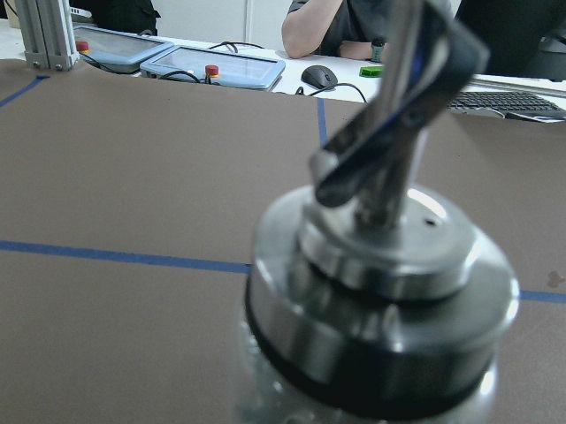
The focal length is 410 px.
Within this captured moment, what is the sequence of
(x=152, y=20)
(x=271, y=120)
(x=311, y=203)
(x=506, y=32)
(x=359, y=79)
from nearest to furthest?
1. (x=311, y=203)
2. (x=271, y=120)
3. (x=506, y=32)
4. (x=359, y=79)
5. (x=152, y=20)

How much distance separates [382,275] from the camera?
12.6cm

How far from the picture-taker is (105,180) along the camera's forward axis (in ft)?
1.275

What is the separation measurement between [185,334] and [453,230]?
0.181 metres

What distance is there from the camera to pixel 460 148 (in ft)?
1.770

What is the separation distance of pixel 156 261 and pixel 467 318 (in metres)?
0.236

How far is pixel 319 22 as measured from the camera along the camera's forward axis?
119.4 centimetres

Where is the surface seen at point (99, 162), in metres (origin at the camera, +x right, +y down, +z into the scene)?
(-0.187, -0.049, 0.415)

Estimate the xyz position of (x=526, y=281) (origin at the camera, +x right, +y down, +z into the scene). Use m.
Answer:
(0.198, 0.058, 0.334)

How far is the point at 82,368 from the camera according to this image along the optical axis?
230mm

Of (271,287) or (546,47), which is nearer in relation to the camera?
(271,287)

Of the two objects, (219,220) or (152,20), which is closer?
(219,220)

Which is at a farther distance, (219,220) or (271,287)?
(219,220)

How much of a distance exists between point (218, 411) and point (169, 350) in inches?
1.95

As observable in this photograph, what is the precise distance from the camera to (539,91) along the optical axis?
1149mm

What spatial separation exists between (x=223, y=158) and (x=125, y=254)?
0.575 feet

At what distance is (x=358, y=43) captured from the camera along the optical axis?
1.276 m

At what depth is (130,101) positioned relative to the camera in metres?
0.552

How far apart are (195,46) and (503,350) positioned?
3.453 ft

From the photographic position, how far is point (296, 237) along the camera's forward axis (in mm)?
149

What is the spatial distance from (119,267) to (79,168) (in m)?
0.155

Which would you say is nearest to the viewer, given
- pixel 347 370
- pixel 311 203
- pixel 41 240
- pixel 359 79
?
pixel 347 370

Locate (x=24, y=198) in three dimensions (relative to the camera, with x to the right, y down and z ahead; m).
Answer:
(-0.225, -0.011, 0.353)
